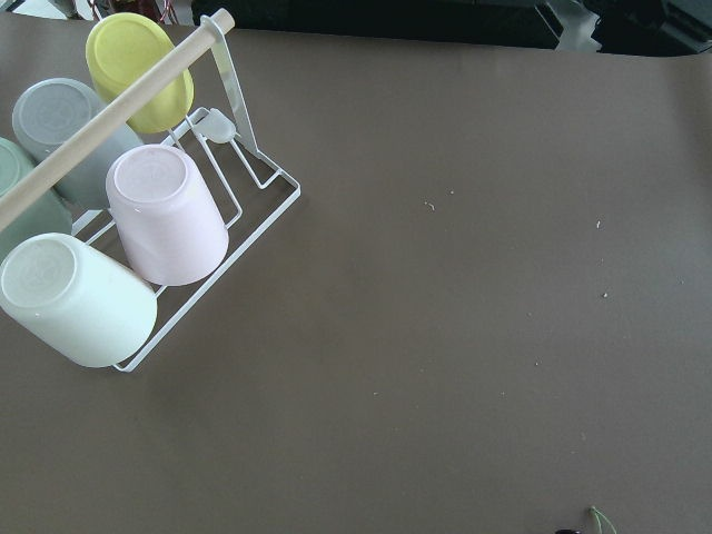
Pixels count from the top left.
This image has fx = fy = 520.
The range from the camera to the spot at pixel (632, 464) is 0.449 meters.
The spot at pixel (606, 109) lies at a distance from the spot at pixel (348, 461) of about 0.444 meters.
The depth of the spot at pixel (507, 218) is 0.508 meters.
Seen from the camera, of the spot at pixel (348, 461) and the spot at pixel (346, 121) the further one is the spot at pixel (346, 121).
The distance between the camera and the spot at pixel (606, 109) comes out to 0.549 meters.
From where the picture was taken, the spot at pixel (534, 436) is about 0.452 meters away.
